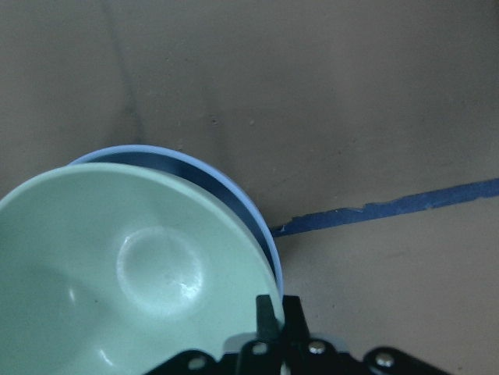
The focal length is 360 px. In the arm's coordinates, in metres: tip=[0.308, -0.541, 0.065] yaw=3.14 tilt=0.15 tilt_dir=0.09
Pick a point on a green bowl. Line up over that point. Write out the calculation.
Green bowl: pixel (129, 269)
Going straight down, the gripper lands at: (285, 268)
Error right in the picture ≈ -0.086 m
Error up in the picture ≈ 0.008 m
Picture right, in the arm's axes = (cos(yaw), sin(yaw)) = (cos(3.14), sin(3.14)) = (-1.000, 0.002)
Picture up, in the arm's axes = (-sin(yaw), cos(yaw)) = (-0.002, -1.000)
Move = error right · picture right + error up · picture up = -0.086 · (-1.000, 0.002) + 0.008 · (-0.002, -1.000) = (0.086, -0.008) m
Goal = tip + move = (0.308, -0.541) + (0.086, -0.008) = (0.394, -0.549) m
Distance to move = √(0.086² + (-0.008)²) = 0.086 m
Lined up before moving (within 0.02 m)? 0.086 ≥ 0.02, so no
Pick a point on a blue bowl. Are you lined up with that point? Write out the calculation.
Blue bowl: pixel (164, 159)
Going straight down, the gripper lands at: (285, 268)
Error right in the picture ≈ -0.069 m
Error up in the picture ≈ 0.068 m
Picture right, in the arm's axes = (cos(yaw), sin(yaw)) = (cos(3.14), sin(3.14)) = (-1.000, 0.002)
Picture up, in the arm's axes = (-sin(yaw), cos(yaw)) = (-0.002, -1.000)
Move = error right · picture right + error up · picture up = -0.069 · (-1.000, 0.002) + 0.068 · (-0.002, -1.000) = (0.069, -0.068) m
Goal = tip + move = (0.308, -0.541) + (0.069, -0.068) = (0.377, -0.609) m
Distance to move = √(0.069² + (-0.068)²) = 0.097 m
Lined up (within 0.02 m)? 0.097 ≥ 0.02, so no
